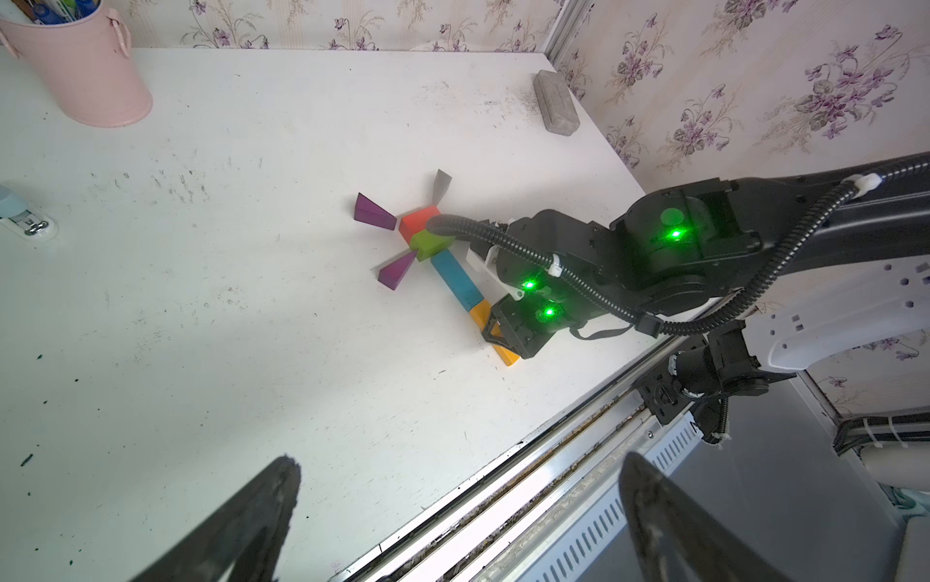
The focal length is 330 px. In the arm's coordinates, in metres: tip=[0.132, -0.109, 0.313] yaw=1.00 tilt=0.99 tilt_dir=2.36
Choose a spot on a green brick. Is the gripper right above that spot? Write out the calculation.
Green brick: pixel (424, 249)
Going straight down, the gripper lands at: (372, 472)
Error right in the picture ≈ 0.037 m
Error up in the picture ≈ 0.257 m
Picture right, in the arm's axes = (cos(yaw), sin(yaw)) = (cos(1.00), sin(1.00)) = (0.540, 0.841)
Picture up, in the arm's axes = (-sin(yaw), cos(yaw)) = (-0.841, 0.540)
Move = error right × picture right + error up × picture up = 0.037 × (0.540, 0.841) + 0.257 × (-0.841, 0.540) = (-0.196, 0.170) m
Target = tip + move = (0.132, -0.109) + (-0.196, 0.170) = (-0.064, 0.061) m
Length of the move = √((-0.196)² + 0.170²) = 0.259 m
Lined up (within 0.02 m)? 0.259 ≥ 0.02, so no
